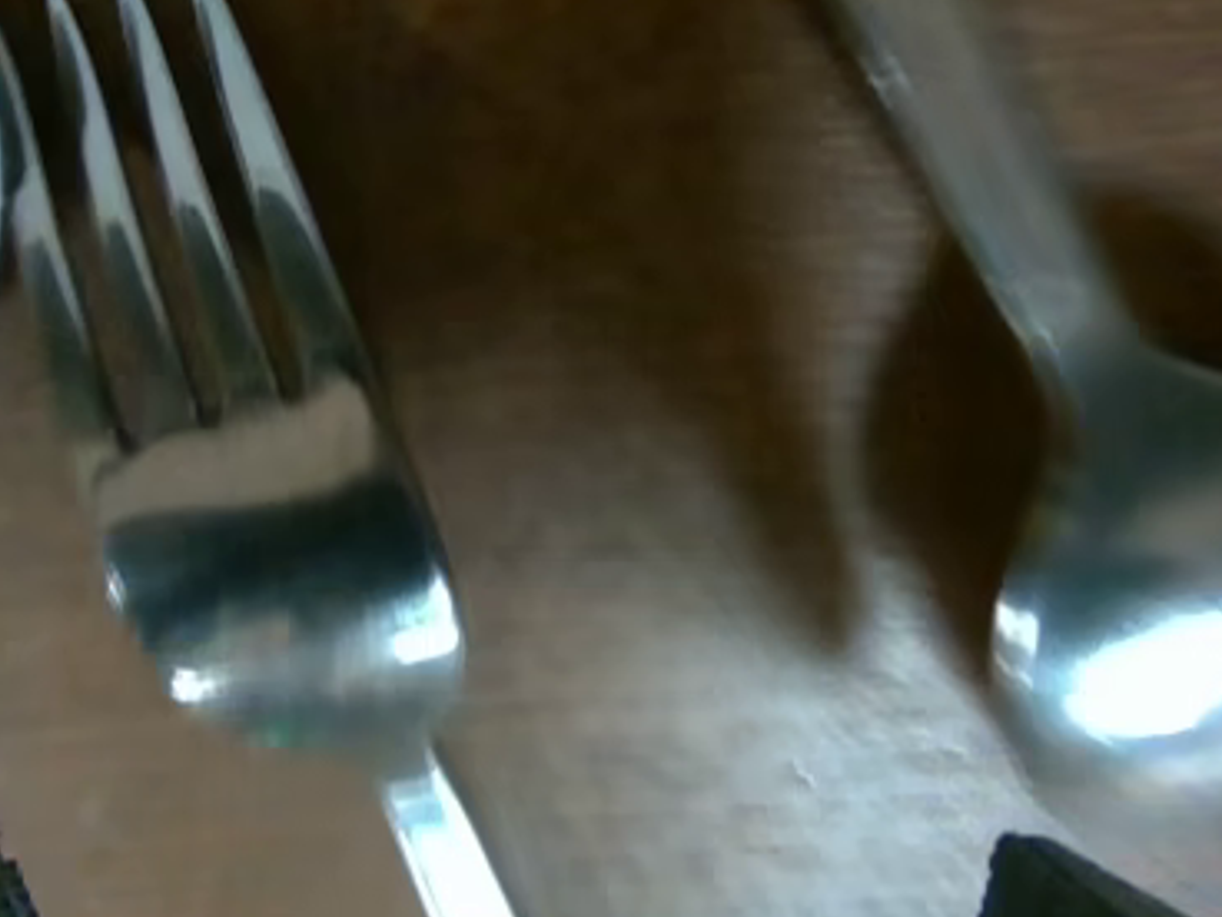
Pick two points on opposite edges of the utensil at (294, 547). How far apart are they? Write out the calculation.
True size ~ 2.8 cm
Edges: (118, 607), (423, 505)
Size in pixels = sqrt((423 - 118)**2 + (607 - 505)**2) = 322 px
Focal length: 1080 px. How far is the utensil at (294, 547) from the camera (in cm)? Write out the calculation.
Distance = focal length * true size / size in pixels = 1080 * 2.8 / 322 = 9.4 cm
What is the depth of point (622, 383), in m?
0.098
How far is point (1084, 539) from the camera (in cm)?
9.8
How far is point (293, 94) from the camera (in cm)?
8.8
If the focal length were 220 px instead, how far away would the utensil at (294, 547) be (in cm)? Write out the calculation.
Distance = focal length * true size / size in pixels = 220 * 2.8 / 322 = 1.9 cm
